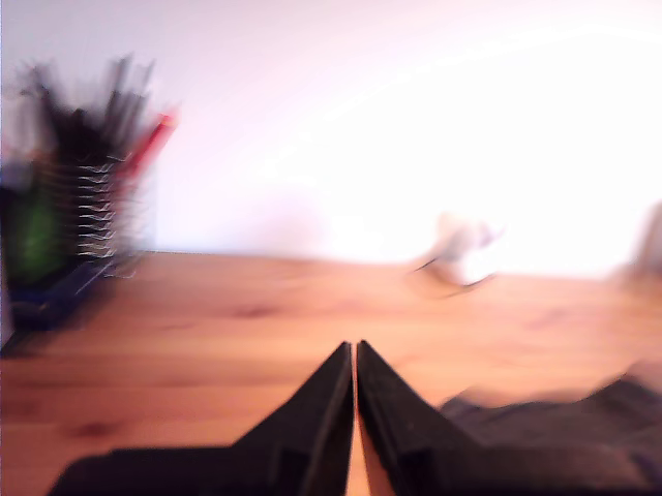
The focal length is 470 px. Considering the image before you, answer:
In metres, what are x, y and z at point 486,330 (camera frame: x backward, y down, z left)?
(-0.618, 0.096, -0.189)

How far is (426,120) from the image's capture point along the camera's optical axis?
2.550 ft

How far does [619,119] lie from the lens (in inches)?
32.94

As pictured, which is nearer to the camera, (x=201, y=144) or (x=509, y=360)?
(x=509, y=360)

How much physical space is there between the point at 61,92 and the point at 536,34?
0.72 m

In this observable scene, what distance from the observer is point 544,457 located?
5.6cm

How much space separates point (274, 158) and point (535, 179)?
1.545ft

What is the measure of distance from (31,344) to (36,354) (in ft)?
0.07

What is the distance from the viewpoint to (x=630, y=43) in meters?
0.79

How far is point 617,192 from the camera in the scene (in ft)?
2.94

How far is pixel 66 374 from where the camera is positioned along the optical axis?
43.5 cm

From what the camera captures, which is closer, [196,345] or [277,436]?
[277,436]

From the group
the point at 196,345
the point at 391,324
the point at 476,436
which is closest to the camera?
the point at 476,436

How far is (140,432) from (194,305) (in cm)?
23.4

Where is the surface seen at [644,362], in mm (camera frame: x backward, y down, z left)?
(-582, 130, -374)

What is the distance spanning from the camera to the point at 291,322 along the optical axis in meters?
0.57

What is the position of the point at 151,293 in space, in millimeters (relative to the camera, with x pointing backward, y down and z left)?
(-613, 48, 250)

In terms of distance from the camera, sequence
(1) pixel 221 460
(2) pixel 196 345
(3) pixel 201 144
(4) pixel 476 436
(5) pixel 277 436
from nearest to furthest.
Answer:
1. (1) pixel 221 460
2. (5) pixel 277 436
3. (4) pixel 476 436
4. (2) pixel 196 345
5. (3) pixel 201 144

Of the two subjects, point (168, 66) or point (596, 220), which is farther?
point (596, 220)

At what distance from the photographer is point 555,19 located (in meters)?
0.75

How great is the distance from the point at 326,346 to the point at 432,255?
40.0 centimetres

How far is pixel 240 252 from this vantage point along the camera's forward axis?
0.80 meters

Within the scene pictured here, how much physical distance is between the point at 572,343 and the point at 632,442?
187 mm
